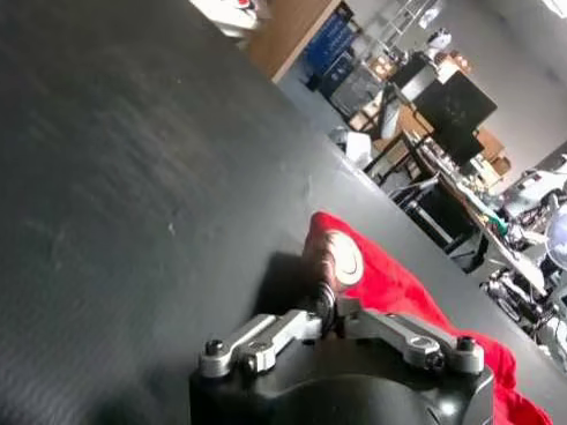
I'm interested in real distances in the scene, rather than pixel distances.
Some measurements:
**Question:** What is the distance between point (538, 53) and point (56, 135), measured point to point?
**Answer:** 281.8 inches

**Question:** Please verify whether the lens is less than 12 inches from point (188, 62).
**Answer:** no

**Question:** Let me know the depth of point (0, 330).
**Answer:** 5.0 inches

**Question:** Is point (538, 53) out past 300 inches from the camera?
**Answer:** no

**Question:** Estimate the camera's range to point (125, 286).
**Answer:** 6.7 inches

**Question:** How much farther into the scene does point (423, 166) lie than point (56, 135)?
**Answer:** 80.0 inches

